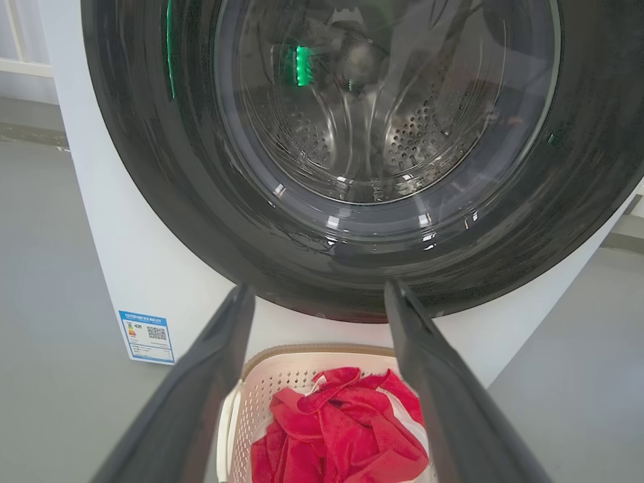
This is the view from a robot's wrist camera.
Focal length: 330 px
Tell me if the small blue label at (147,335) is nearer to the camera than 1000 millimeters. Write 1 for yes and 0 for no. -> 1
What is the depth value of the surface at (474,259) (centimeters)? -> ~32.4 centimeters
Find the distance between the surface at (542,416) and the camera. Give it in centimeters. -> ~52.9 centimeters
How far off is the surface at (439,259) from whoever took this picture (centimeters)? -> ~33.4 centimeters
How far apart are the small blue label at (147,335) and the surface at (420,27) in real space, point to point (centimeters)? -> ~48.1 centimeters
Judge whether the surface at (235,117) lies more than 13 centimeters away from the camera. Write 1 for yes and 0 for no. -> 1
